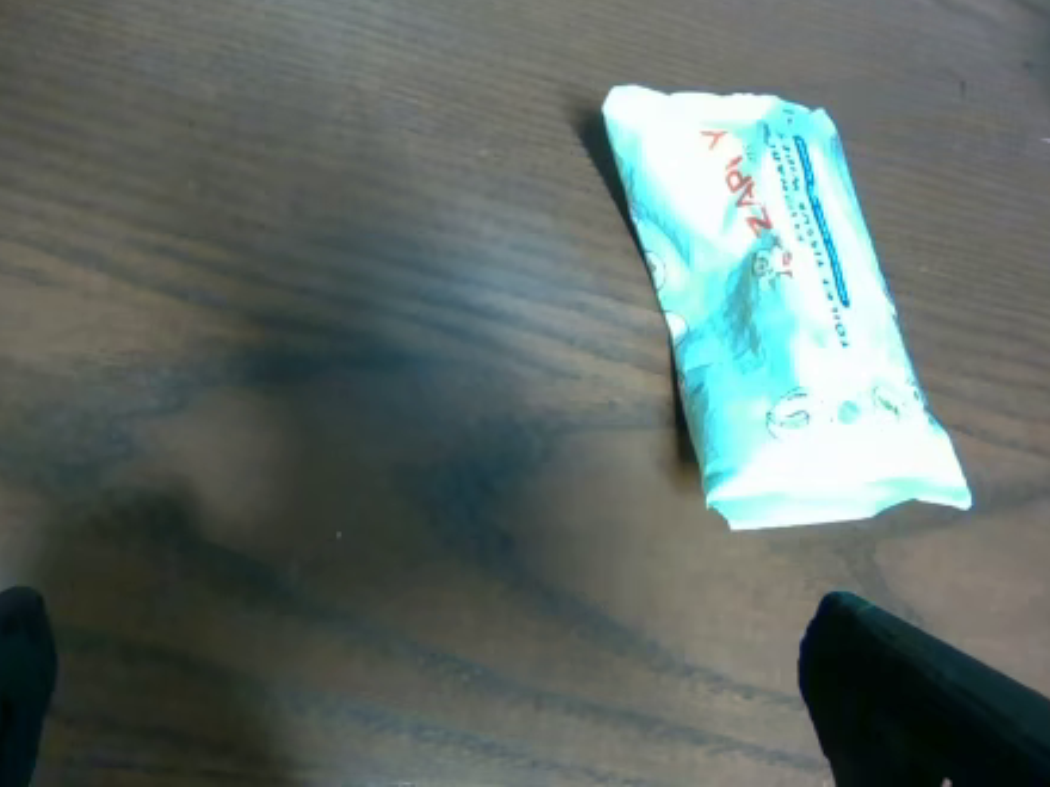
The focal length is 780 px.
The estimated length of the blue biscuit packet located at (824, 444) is 11.3 centimeters.
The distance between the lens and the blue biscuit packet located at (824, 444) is 18.1 centimeters.
